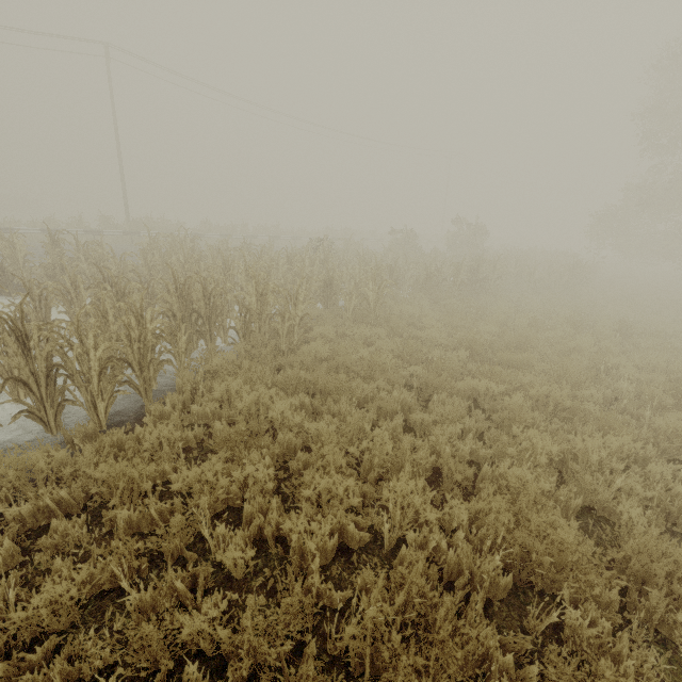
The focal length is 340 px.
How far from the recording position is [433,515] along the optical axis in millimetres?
3346

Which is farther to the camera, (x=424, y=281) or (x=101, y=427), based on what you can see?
(x=424, y=281)

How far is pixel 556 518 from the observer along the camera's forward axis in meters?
3.37

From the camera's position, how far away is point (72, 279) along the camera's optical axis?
7320 mm

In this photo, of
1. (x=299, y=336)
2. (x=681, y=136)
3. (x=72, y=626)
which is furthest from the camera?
(x=681, y=136)

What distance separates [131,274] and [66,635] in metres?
9.78

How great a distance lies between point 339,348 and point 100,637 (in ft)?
17.7

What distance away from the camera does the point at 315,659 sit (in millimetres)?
2588

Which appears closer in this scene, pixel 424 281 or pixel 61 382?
pixel 61 382

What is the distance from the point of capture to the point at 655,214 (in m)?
22.5

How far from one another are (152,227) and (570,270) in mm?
26070

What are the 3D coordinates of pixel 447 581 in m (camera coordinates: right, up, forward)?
(1.00, -2.27, 3.23)

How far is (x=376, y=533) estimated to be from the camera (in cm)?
366

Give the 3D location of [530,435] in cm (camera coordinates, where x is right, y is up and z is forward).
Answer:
(254, -127, 458)

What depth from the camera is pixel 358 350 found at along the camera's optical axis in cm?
769

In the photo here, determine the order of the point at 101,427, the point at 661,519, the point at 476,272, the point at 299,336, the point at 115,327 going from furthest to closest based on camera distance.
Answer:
the point at 476,272, the point at 299,336, the point at 115,327, the point at 101,427, the point at 661,519

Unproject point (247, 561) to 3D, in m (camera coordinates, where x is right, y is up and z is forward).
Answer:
(-0.88, -2.07, 3.21)

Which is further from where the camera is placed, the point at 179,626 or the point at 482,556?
the point at 482,556

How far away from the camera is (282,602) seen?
281 centimetres

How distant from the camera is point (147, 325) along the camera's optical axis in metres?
5.77

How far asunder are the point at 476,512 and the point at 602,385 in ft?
16.4

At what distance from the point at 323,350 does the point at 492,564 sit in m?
4.82

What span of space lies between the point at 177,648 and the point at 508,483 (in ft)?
12.0
